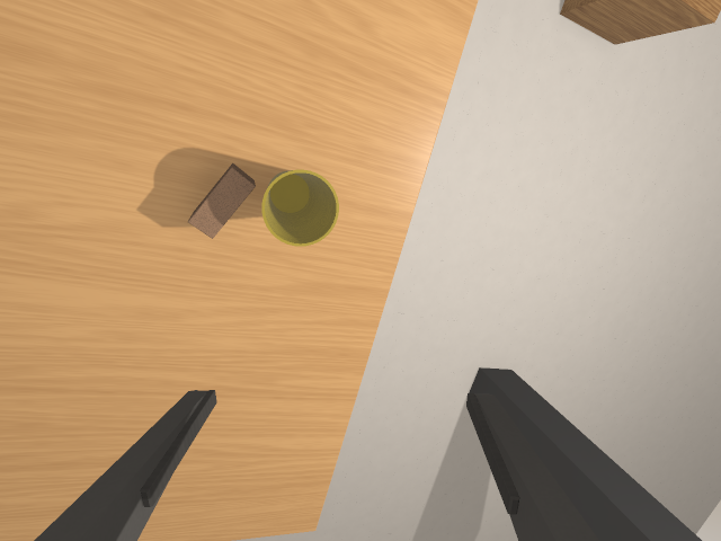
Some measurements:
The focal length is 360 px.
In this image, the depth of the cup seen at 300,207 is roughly 479 mm.
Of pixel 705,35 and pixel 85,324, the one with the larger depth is pixel 705,35.
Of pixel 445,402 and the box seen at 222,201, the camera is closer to the box seen at 222,201.
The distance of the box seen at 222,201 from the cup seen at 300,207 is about 108 mm.
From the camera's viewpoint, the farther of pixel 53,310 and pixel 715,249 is pixel 715,249.
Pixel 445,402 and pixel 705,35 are 1941 mm apart.
